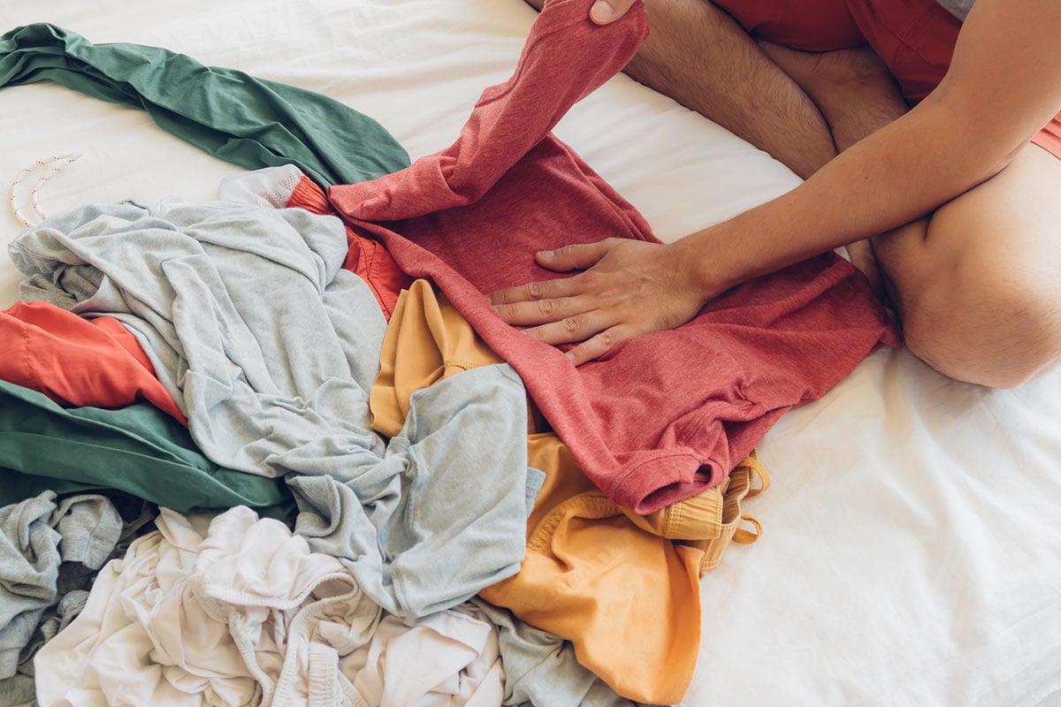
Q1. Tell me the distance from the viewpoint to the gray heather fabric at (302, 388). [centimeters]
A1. 99.5 centimeters

